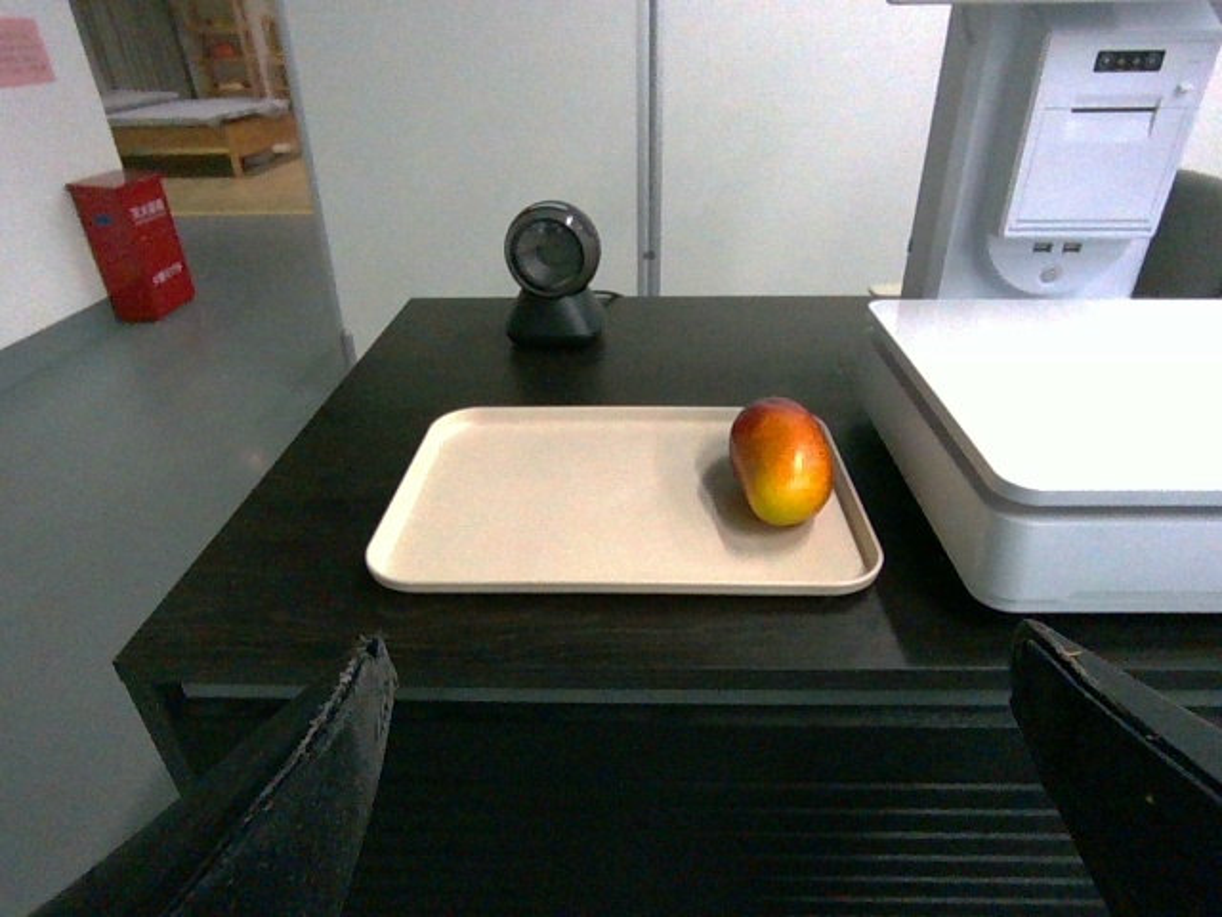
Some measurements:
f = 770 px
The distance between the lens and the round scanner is 28.8 inches.
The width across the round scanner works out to 3.2 inches.
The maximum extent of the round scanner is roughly 5.2 inches.
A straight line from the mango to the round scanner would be 14.4 inches long.
